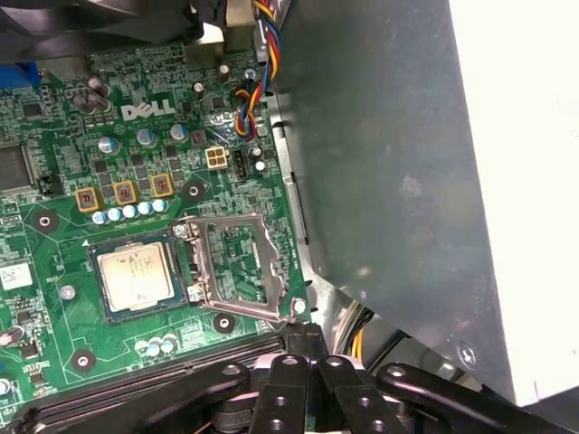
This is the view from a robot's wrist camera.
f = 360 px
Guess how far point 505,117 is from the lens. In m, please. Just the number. 0.068
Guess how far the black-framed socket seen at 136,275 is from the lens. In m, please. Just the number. 0.186
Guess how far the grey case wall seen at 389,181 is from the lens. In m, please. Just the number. 0.104
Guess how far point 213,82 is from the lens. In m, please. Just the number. 0.195
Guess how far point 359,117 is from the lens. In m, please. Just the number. 0.113
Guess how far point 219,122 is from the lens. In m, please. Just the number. 0.196
